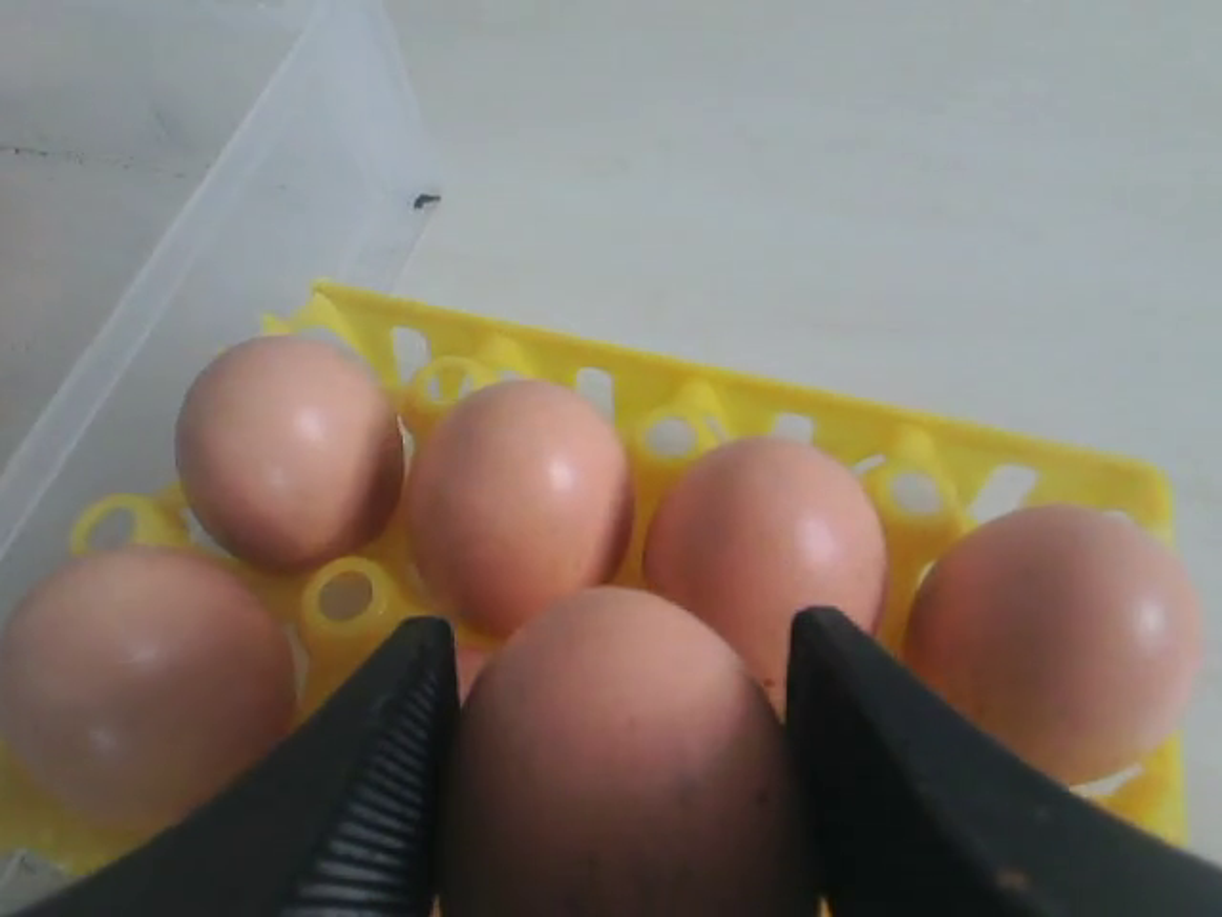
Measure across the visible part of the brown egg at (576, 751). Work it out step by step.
Real size ≈ 3.5 cm
Endpoints: (455, 751), (785, 751)
Apparent size = 785 − 455 = 330 px
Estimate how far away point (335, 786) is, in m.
0.080
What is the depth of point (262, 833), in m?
0.072
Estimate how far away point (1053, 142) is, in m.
0.284
